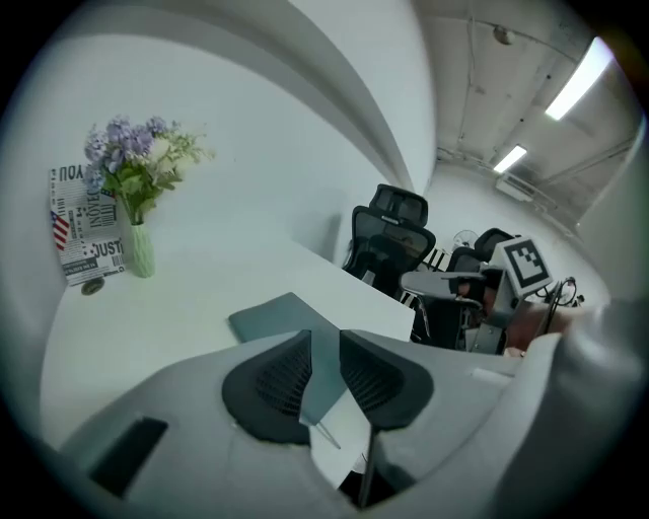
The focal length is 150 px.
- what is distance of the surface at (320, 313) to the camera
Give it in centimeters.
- ~33.9 centimeters
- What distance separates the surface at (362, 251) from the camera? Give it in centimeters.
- ~104.7 centimeters
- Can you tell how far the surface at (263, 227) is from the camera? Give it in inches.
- ~22.7 inches
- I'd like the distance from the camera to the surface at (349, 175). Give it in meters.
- ~0.883 meters
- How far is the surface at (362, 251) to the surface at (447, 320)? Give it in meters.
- ~0.914 meters
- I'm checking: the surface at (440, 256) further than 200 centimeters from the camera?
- yes
